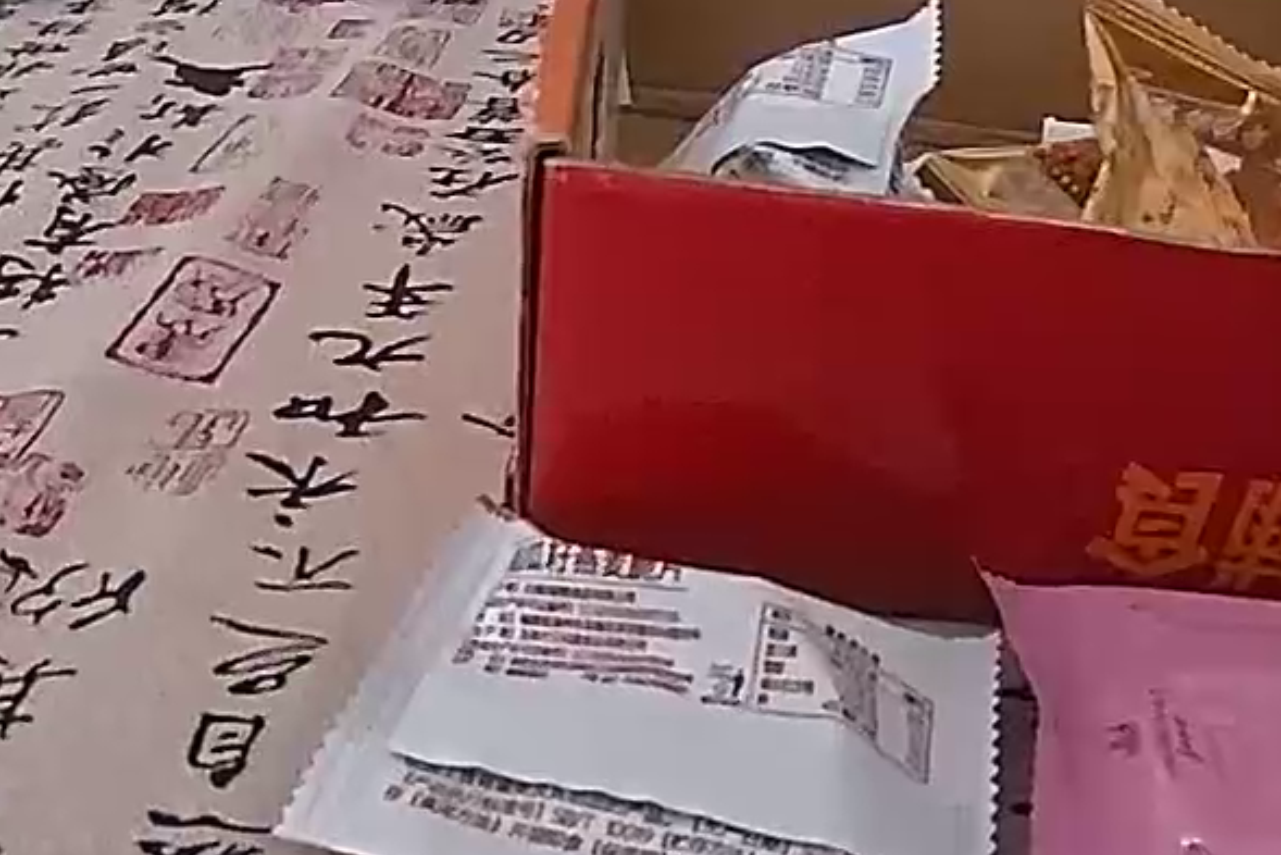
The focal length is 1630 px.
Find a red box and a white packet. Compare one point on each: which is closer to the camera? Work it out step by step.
Red box: at (1134, 447), depth ~ 22.8 cm
White packet: at (653, 803), depth ~ 19.6 cm
Compare the depths: 19.6 < 22.8
Answer: white packet
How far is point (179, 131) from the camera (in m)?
0.39
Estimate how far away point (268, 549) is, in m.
0.25
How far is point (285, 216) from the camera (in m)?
0.35
